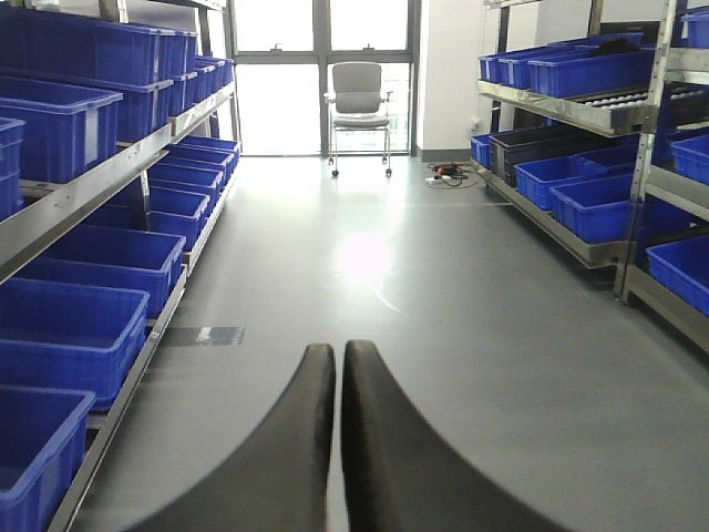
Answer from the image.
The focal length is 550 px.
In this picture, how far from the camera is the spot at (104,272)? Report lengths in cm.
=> That's 164.4 centimeters.
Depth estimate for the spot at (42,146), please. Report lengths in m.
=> Estimated at 1.056 meters.
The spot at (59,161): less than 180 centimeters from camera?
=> Yes.
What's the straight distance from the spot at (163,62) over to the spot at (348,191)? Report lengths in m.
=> My estimate is 2.361 meters.
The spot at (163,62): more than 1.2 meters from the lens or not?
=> Yes.
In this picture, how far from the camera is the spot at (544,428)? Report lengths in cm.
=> It's 156.2 centimeters away.
